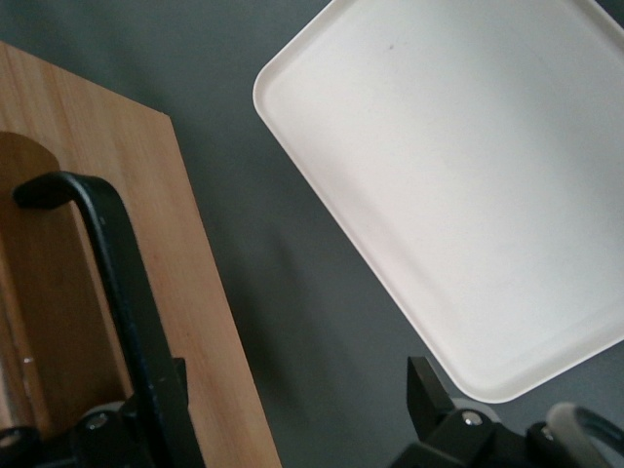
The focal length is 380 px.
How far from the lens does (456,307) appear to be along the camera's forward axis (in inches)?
13.34

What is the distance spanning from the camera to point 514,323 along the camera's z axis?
325mm

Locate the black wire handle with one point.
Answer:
[122, 302]

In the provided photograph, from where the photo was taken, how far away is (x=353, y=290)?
1.204ft

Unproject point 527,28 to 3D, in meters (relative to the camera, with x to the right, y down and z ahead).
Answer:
(0.180, -0.175, 0.317)

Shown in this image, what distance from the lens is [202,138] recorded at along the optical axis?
413mm

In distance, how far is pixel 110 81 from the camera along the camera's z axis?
0.449 metres

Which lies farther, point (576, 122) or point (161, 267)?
point (576, 122)

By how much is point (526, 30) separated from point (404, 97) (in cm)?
11.3

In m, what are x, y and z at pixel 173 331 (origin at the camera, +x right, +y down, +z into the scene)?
(-0.069, 0.047, 0.180)

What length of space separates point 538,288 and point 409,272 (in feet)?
0.355

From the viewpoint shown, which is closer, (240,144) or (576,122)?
(576,122)

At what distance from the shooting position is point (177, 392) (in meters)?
0.112

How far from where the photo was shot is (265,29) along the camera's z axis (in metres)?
0.389

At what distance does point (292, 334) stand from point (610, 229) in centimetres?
29.8

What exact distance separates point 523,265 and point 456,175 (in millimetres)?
97

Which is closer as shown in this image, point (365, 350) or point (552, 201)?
point (552, 201)

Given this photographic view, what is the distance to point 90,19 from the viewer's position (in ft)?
1.495
